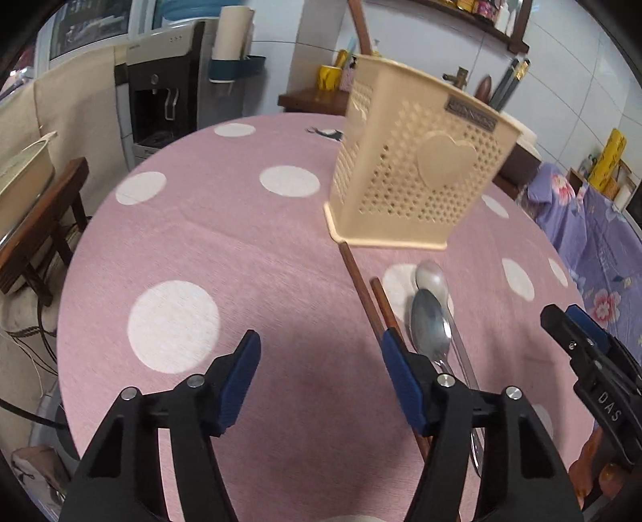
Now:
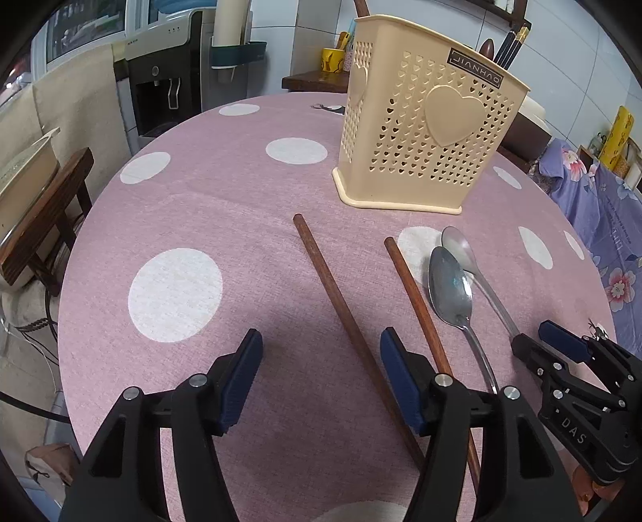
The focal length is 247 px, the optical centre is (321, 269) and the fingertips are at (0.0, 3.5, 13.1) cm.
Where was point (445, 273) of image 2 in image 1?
[426, 312]
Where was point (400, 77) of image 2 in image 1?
[396, 124]
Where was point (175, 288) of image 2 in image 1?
[173, 320]
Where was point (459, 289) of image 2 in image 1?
[438, 327]
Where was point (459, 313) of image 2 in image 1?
[437, 349]
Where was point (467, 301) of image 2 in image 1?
[445, 339]
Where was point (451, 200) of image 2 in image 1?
[437, 238]
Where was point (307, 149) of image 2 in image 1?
[301, 180]
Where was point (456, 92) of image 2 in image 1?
[449, 138]
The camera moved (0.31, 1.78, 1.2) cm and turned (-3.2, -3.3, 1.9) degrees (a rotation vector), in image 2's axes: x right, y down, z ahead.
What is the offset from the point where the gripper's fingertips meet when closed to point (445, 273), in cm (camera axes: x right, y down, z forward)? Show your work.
In image 1: (426, 312)
Lens distortion: too large to triangulate
Estimated depth ≈ 14.7 cm
Right of the camera ≈ 8.2 cm
Down from the camera ≈ 0.2 cm
From the fingertips = (right, down, depth) − fingertips = (8.2, 0.2, 14.7) − (0.0, 3.5, 13.1) = (8.2, -3.3, 1.6) cm
If I closed now, would that point be between the fingertips? no
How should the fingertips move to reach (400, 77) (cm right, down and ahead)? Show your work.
In image 1: (396, 124)
Lens distortion: too large to triangulate
Estimated depth ≈ 11.2 cm
Right of the camera ≈ 4.9 cm
Down from the camera ≈ -11.8 cm
From the fingertips = (right, down, depth) − fingertips = (4.9, -11.8, 11.2) − (0.0, 3.5, 13.1) = (4.9, -15.3, -1.9) cm
If I closed now, would that point be between the fingertips? no
